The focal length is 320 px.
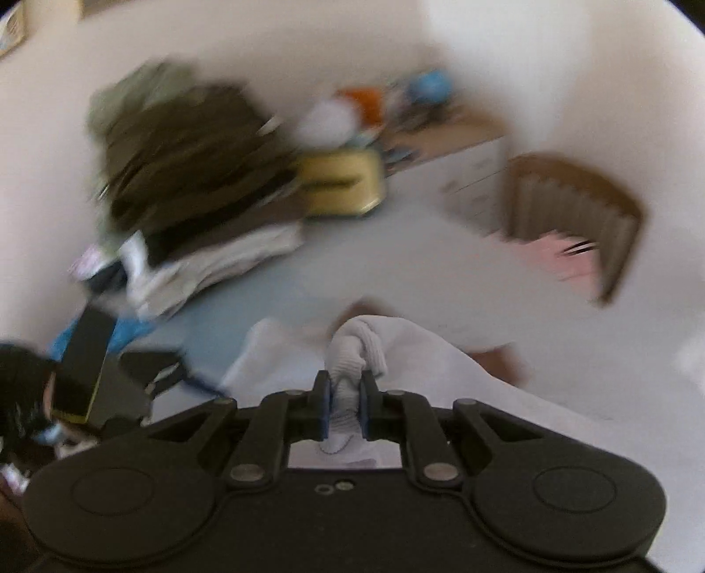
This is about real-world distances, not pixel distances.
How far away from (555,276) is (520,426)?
0.471m

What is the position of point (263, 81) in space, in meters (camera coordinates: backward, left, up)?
(-0.772, 0.219, 0.623)

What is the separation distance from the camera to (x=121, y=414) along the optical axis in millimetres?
221

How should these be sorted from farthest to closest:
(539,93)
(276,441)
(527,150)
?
(527,150), (539,93), (276,441)

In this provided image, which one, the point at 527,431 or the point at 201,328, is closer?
the point at 527,431

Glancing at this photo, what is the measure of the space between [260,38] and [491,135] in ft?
2.541

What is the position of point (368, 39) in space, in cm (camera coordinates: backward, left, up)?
(-86.5, -8.8, 88.7)

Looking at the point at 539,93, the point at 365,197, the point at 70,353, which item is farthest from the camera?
the point at 539,93

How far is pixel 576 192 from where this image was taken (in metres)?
0.763

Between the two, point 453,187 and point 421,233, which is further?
point 453,187

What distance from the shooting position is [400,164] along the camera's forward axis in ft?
2.545

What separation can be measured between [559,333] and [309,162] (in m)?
0.486

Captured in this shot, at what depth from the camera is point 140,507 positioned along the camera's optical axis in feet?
0.132

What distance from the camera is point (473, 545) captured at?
1.45 inches

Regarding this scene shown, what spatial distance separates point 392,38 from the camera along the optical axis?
0.904 metres

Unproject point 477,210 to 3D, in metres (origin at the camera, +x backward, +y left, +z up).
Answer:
(-1.057, -0.464, 0.320)

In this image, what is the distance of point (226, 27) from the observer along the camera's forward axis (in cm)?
62.9

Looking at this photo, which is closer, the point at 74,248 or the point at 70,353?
the point at 70,353

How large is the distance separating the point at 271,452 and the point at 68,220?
98.2 cm

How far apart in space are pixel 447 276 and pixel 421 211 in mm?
196

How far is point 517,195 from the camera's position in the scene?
2.928 ft

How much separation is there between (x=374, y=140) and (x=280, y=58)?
0.510 metres

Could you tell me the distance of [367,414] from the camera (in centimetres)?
9.3
